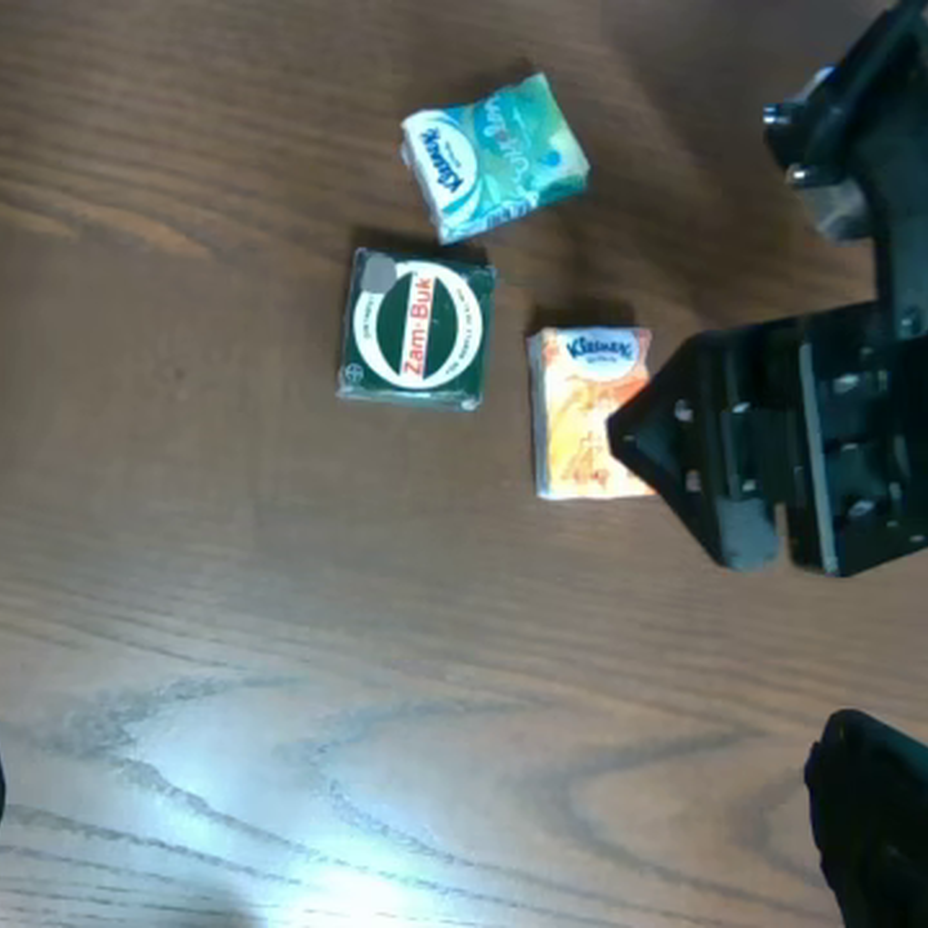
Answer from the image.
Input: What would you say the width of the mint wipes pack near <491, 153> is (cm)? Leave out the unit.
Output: 7.0
